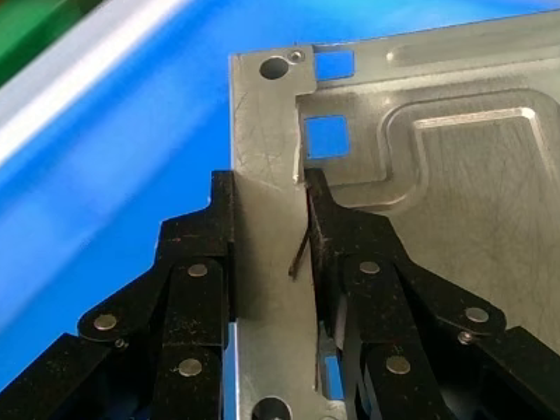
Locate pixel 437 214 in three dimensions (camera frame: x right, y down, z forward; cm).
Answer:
(4.4, 0.1, 17.7)

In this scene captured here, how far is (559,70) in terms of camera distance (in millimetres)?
191

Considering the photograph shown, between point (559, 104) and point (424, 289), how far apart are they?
10.1 cm

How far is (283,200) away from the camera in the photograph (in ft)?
0.524

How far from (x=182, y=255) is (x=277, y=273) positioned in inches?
1.24

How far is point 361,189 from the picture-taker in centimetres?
18.2

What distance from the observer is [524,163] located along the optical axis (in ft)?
0.596

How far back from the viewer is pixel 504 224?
0.175 metres

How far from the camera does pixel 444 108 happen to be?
190mm

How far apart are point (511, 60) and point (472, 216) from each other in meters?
0.053

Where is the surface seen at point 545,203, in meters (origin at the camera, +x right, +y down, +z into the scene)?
(0.073, -0.002, 0.176)

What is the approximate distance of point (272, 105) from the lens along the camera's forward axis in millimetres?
174

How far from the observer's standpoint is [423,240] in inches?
6.89

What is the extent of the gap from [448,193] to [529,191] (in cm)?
2.2
